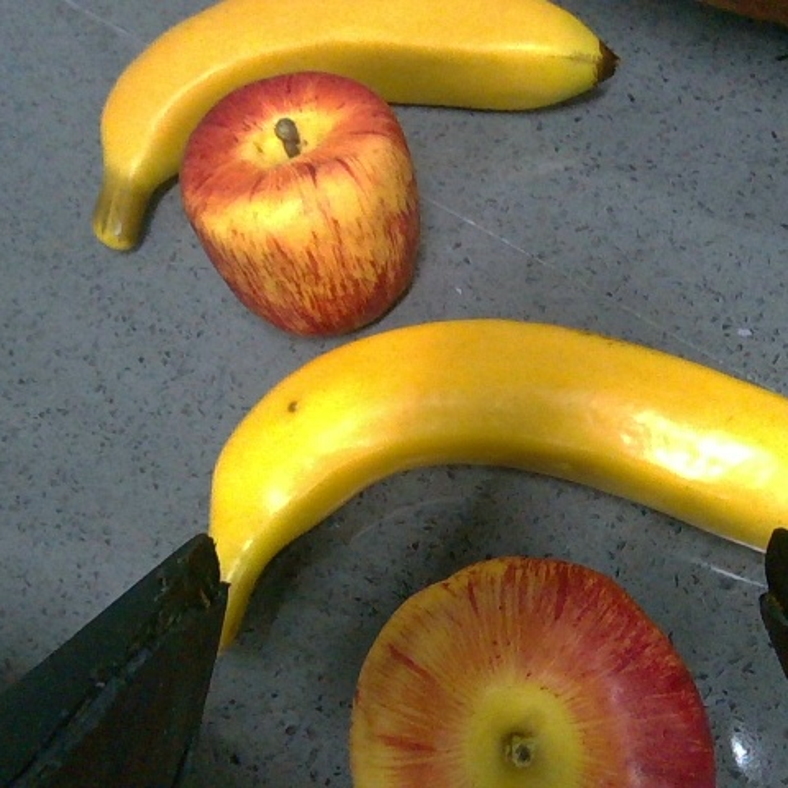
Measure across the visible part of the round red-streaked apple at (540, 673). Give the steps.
Actual size ≈ 5.9 cm
Opposite edges: (361, 673), (687, 673)
Size in the image = 687 - 361 = 326 px
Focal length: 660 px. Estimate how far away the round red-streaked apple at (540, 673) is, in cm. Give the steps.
Distance = focal length * actual size / size in the image = 660 * 5.9 / 326 = 11.9 cm
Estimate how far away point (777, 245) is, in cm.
21.0
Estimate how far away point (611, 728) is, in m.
0.109
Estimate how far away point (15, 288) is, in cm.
25.3
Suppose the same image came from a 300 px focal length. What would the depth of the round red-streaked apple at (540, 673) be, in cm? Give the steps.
Distance = focal length * actual size / size in the image = 300 * 5.9 / 326 = 5.4 cm
